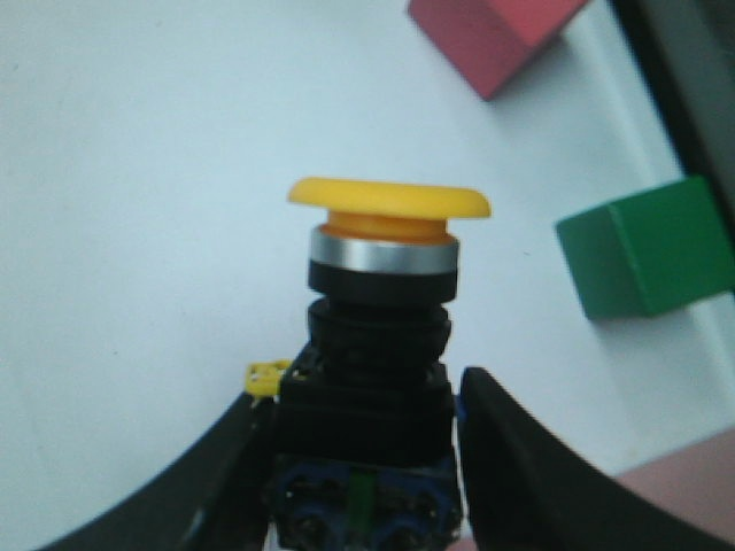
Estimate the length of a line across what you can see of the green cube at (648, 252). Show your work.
Physical span ≈ 5.0 cm
Opposite edges: (630, 196), (668, 310)
Span in pixels = sqrt((668 - 630)^2 + (310 - 196)^2) = 120 px
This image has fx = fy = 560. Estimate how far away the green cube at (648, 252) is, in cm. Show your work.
Distance = focal length * physical span / span in pixels = 560 * 5.0 / 120 = 23.3 cm
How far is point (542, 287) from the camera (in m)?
0.28
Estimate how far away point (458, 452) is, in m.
0.11
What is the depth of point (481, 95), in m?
0.28
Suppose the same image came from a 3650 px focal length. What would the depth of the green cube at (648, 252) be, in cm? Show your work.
Distance = focal length * physical span / span in pixels = 3650 * 5.0 / 120 = 152.1 cm
